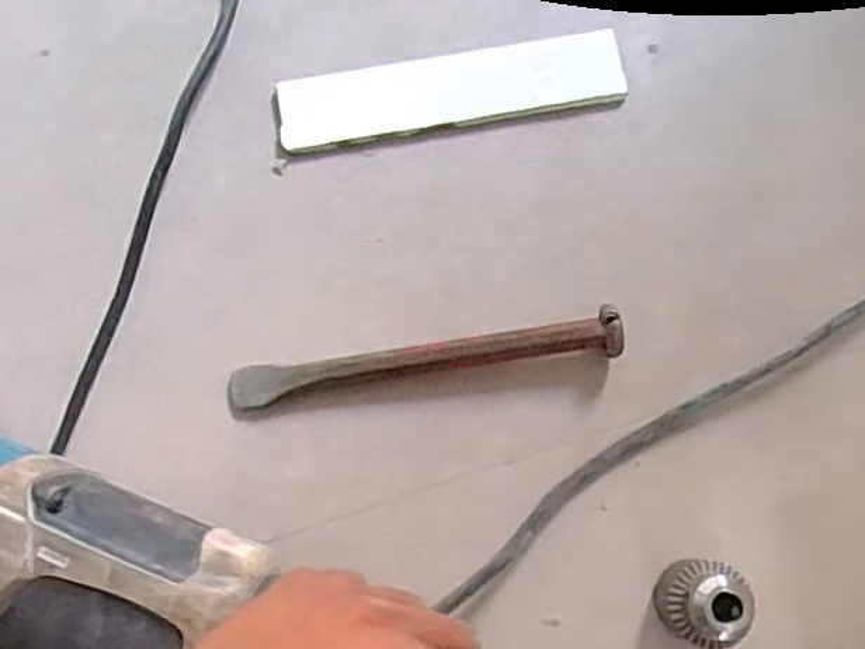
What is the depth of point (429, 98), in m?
0.495
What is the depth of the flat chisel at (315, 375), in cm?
44.3
